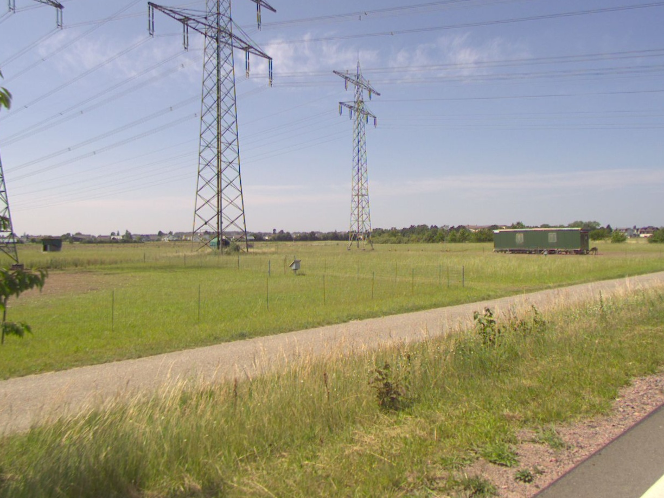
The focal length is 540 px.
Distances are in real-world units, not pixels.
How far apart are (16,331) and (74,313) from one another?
3314 mm

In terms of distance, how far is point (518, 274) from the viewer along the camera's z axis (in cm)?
3254

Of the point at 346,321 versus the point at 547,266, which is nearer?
the point at 346,321

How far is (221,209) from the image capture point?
61.9 m

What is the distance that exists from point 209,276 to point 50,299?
12.5 m

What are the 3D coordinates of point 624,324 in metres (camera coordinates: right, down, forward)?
(4.88, 1.21, 9.74)

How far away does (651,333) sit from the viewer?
8636mm

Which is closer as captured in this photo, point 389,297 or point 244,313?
point 244,313

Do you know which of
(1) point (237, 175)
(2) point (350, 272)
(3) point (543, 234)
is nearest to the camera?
(2) point (350, 272)

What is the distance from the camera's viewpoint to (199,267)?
134 feet

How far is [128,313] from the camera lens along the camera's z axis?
16359 millimetres

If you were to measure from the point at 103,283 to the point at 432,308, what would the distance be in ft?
58.0

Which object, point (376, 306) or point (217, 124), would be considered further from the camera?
point (217, 124)

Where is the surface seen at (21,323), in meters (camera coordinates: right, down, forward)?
(-8.75, 2.04, 14.48)

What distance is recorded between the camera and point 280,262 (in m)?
42.9

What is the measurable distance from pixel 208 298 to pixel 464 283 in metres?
12.2

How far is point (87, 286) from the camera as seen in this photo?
26318 millimetres

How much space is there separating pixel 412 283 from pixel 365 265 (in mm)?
14201

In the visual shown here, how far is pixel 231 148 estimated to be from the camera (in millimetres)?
65813

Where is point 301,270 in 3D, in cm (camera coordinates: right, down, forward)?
(-218, 146, 3737)

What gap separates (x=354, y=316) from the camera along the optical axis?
53.7 ft

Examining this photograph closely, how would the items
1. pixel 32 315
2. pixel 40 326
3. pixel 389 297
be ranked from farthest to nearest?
pixel 389 297, pixel 32 315, pixel 40 326

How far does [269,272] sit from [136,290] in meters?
13.1
